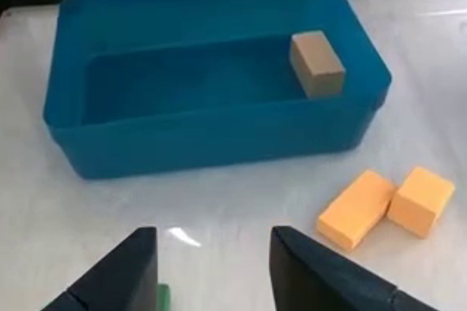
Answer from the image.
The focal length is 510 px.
Which side of the photo, top or bottom, should a crop start from so that the orange block at column 354, row 212 disappears before the tan block at column 316, row 64?
a. top b. bottom
b.
Assuming grippers parked at each side edge of the image and the closer one picks things up, will the right gripper pick up the tan block at column 316, row 64?
a. no b. yes
b.
